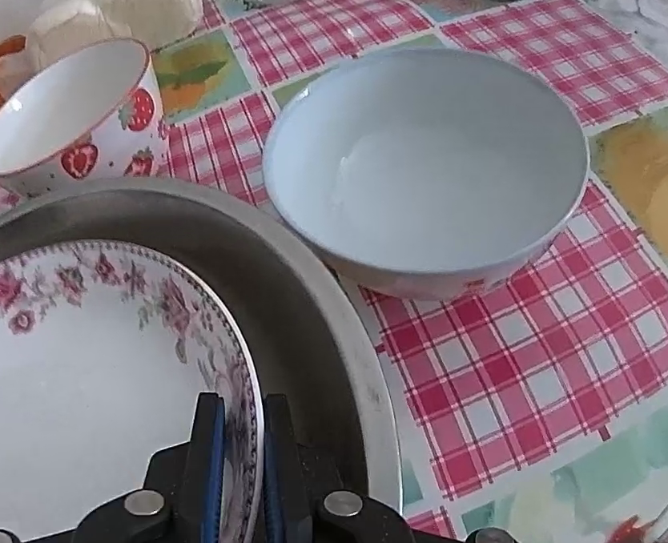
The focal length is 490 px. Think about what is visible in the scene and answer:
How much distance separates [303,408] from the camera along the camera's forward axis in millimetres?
122

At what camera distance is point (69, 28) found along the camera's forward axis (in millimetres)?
305

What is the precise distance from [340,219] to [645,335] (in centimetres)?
12.9

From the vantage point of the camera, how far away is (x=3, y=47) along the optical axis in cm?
38.4

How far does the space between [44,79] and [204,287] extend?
22.1cm

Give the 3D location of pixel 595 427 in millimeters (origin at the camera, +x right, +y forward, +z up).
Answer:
(95, 150, -53)

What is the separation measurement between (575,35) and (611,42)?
0.03 metres

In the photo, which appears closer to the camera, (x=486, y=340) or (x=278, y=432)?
(x=278, y=432)

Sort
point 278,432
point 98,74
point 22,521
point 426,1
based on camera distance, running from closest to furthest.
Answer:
1. point 278,432
2. point 22,521
3. point 98,74
4. point 426,1

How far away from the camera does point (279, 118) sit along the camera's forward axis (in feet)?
0.60

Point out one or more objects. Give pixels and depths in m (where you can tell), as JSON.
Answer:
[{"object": "strawberry-patterned bowl", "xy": [73, 121]}, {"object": "round steel tray", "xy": [295, 290], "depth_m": 0.136}, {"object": "large pale blue bowl", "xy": [424, 160], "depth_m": 0.192}]

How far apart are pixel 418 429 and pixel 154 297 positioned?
101 mm

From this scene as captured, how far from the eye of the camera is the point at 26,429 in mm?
148

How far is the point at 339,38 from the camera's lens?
306 millimetres

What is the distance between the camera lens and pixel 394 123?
20.0 cm

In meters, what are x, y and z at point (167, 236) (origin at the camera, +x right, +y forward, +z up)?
(-0.058, 0.164, 0.012)

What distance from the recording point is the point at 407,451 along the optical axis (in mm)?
159

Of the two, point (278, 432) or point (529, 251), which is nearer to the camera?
point (278, 432)
